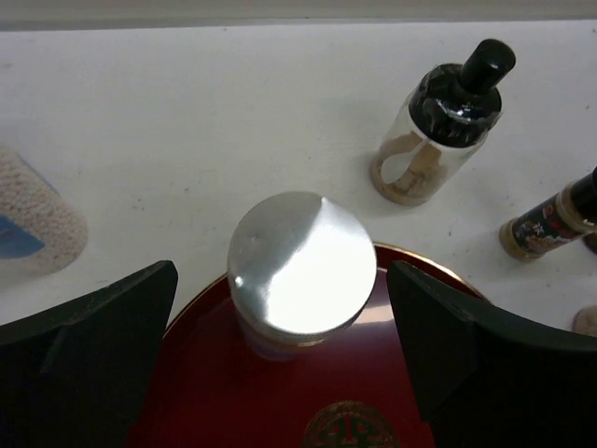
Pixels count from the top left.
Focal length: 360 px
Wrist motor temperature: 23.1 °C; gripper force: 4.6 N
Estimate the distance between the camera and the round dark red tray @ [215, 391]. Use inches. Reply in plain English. It's about 10.0 inches away.
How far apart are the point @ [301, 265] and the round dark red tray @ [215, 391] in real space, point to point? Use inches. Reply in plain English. ~6.4 inches
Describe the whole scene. A view from above shows a pale tabletop with a round dark red surface between two black gripper fingers, and a silver-topped cylindrical object standing on it. A clear bottle with a black top and a smaller dark-labelled bottle are on the right. A white textured object with a blue patch is partly visible at the left edge.
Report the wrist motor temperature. The wrist motor temperature is 23.1 °C.
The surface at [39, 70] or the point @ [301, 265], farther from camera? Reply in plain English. The surface at [39, 70] is further away.
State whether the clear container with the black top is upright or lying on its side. The clear container with the black top is upright.
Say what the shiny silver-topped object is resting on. The silver-topped object is on a round dark red tray.
